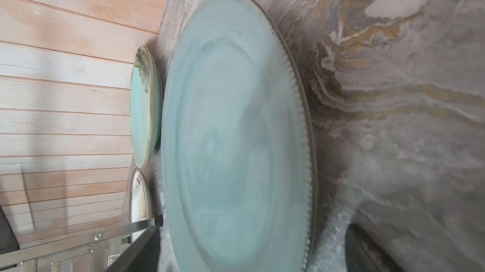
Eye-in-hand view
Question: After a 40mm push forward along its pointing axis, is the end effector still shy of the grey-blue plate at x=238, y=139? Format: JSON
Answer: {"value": true}

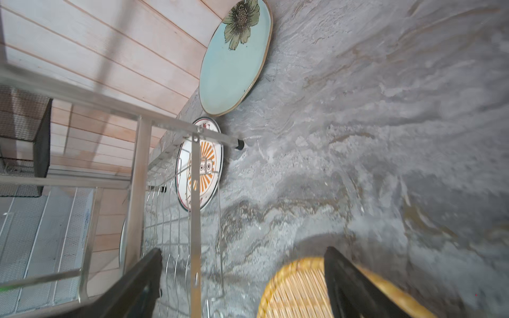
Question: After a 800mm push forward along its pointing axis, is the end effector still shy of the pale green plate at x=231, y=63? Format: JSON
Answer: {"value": false}

